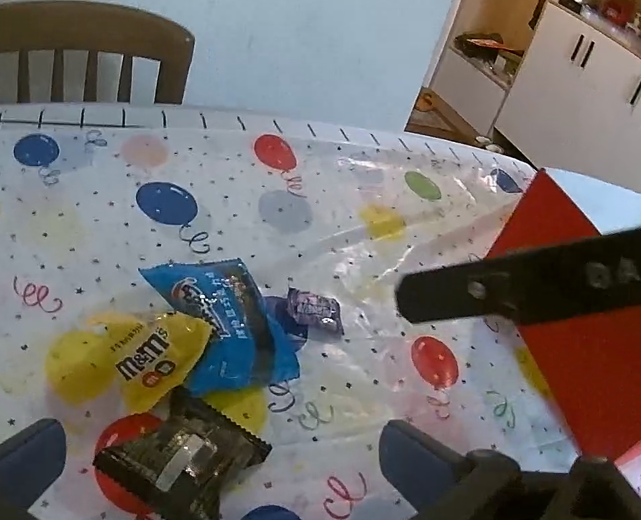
(1) For this image, determine the depth of the spot at pixel (253, 79). Give it in cm. Roughly is fine.
Solution: I'd estimate 113 cm.
(2) For this image, determine the depth of the spot at pixel (485, 186). Give it in cm. Roughly is fine.
Solution: I'd estimate 54 cm.
(3) For this image, determine the depth of the spot at pixel (276, 213). Give it in cm. Roughly is fine.
Solution: I'd estimate 38 cm.
(4) For this image, determine the depth of the spot at pixel (256, 316). Give it in cm. Roughly is fine.
Solution: I'd estimate 26 cm.
(5) For this image, determine the depth of the spot at pixel (287, 98). Give it in cm. Roughly is fine.
Solution: I'd estimate 120 cm.
(6) For this image, determine the depth of the spot at pixel (215, 173). Give it in cm. Roughly is fine.
Solution: I'd estimate 39 cm.
(7) Tell me the distance from the viewpoint to the spot at pixel (545, 107). Give it in cm. Roughly is fine.
Solution: Roughly 219 cm from the viewpoint.
(8) Estimate the real-world distance between the spot at pixel (253, 79) and the spot at pixel (287, 98). Give it in cm. Roughly is fine.
Solution: approx 11 cm
